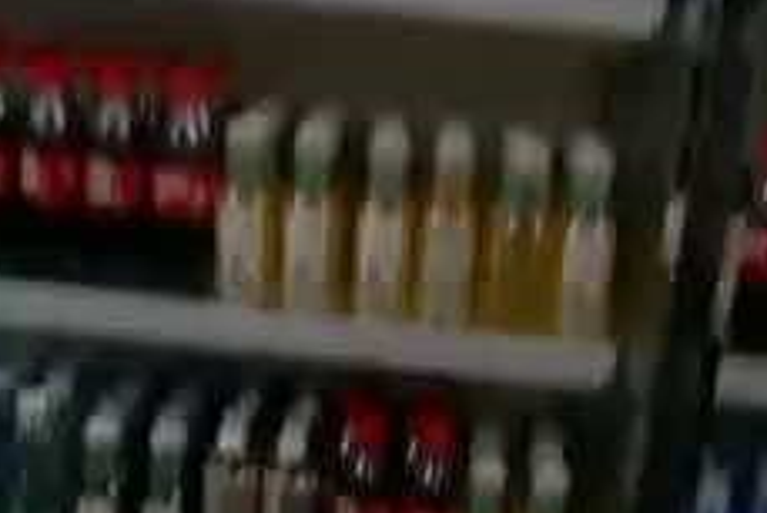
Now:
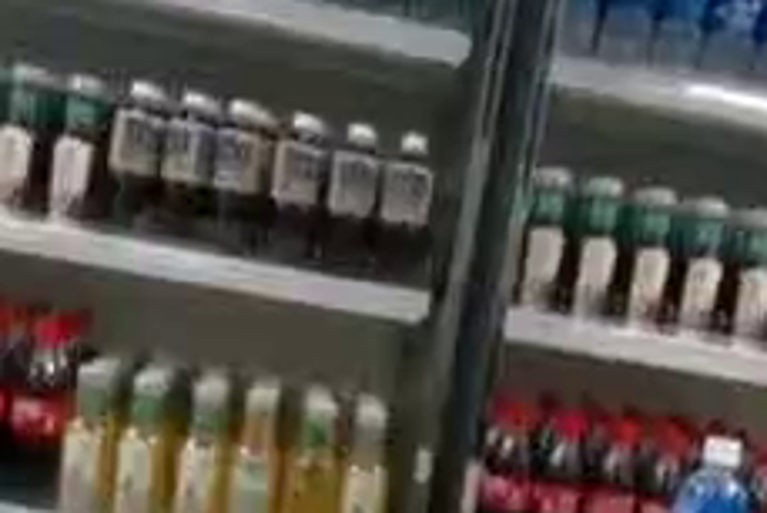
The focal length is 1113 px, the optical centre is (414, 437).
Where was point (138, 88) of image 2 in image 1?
out of view
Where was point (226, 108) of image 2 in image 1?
out of view
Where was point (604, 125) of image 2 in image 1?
out of view
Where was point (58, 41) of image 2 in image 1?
out of view
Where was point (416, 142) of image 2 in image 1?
out of view
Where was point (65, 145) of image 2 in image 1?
out of view
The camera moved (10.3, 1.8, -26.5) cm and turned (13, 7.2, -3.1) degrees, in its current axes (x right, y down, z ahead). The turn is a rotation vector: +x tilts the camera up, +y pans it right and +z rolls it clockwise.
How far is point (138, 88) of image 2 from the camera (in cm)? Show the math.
In image 1: out of view, so can't triangulate
Estimated depth: about 147.1 cm
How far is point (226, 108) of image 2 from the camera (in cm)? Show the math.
In image 1: out of view, so can't triangulate
Estimated depth: about 146.5 cm
